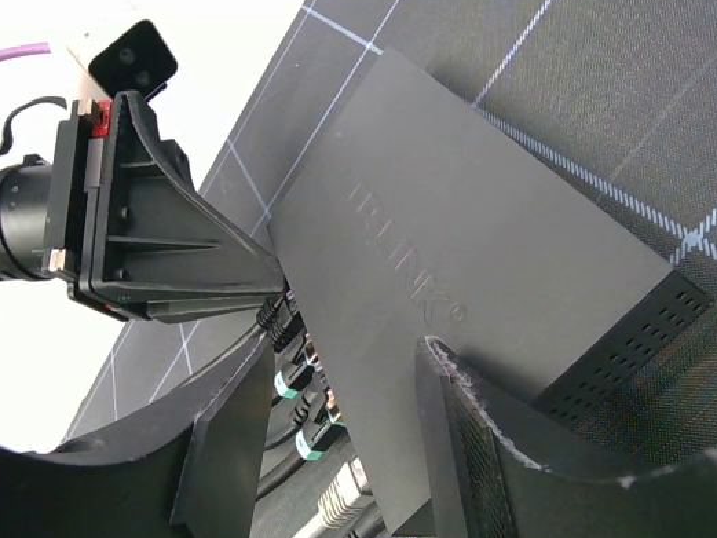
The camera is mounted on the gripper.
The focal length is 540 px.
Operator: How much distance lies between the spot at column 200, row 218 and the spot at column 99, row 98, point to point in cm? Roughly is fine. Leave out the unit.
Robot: 9
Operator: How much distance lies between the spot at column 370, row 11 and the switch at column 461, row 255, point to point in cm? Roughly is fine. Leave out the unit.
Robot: 20
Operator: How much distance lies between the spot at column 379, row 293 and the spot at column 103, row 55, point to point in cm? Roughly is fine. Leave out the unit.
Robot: 20
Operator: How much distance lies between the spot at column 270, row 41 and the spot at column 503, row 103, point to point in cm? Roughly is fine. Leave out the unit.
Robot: 27
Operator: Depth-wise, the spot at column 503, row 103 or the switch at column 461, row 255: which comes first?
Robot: switch at column 461, row 255
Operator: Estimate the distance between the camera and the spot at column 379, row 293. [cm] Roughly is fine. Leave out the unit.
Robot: 18
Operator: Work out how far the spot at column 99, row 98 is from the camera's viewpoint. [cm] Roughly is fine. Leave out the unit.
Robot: 28
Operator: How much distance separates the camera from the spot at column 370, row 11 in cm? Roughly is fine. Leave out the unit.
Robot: 30
